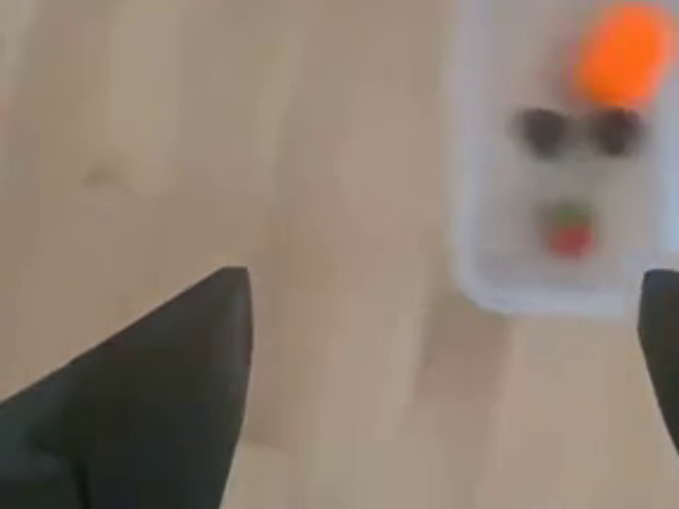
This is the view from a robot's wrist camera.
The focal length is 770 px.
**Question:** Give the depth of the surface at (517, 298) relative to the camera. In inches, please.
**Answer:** About 13.5 inches

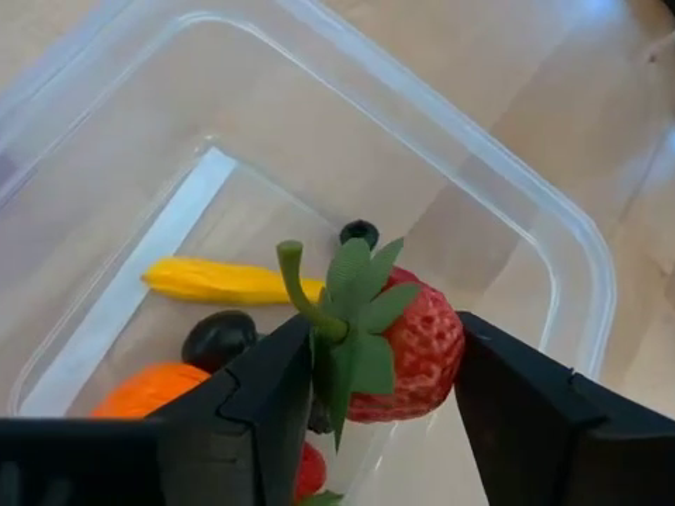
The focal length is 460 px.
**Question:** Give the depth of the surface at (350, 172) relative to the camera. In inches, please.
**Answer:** About 7.8 inches

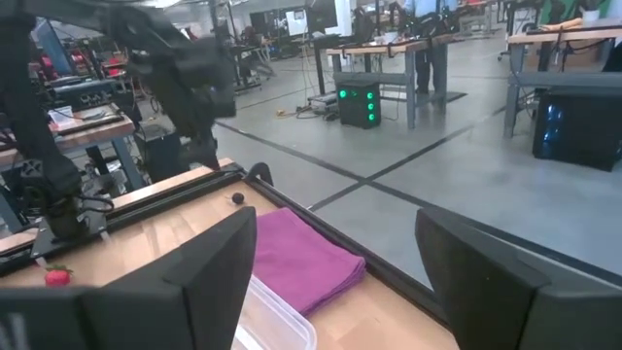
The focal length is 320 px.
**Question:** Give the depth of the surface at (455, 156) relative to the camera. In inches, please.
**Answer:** About 103.4 inches

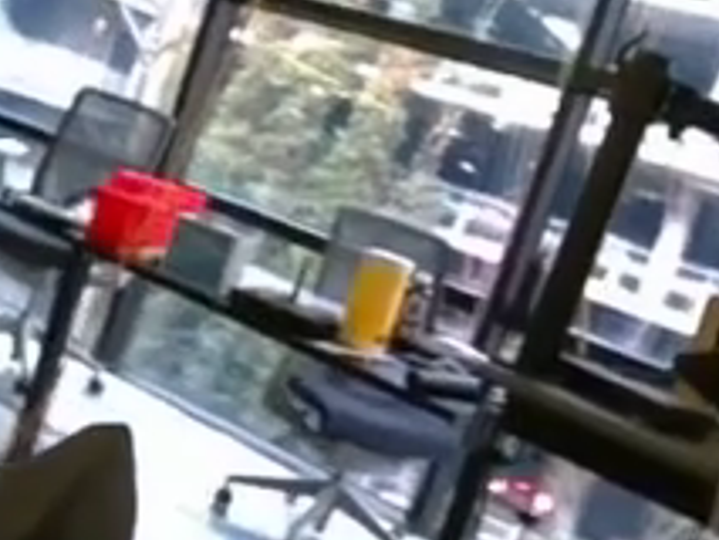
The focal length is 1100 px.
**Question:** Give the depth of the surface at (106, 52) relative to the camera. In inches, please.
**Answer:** About 187.9 inches

